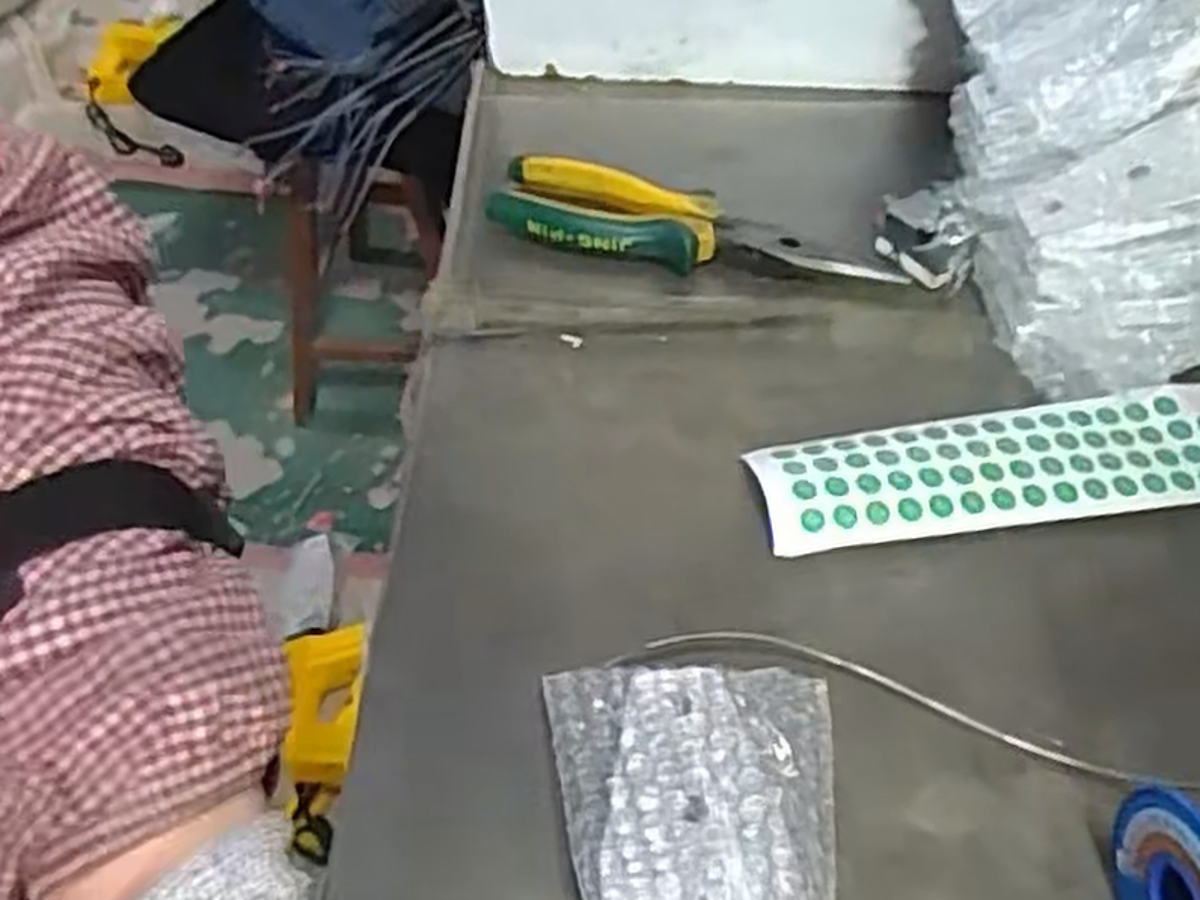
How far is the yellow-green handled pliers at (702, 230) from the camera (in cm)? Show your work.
Edge pixels: (493, 192), (925, 285)
True size across the view ≈ 21.1 cm
Apparent size = √((925 − 493)² + (285 − 192)²) = 442 px
Focal length ≈ 1100 px
Distance = focal length × true size / apparent size = 1100 × 21.1 / 442 = 52.5 cm
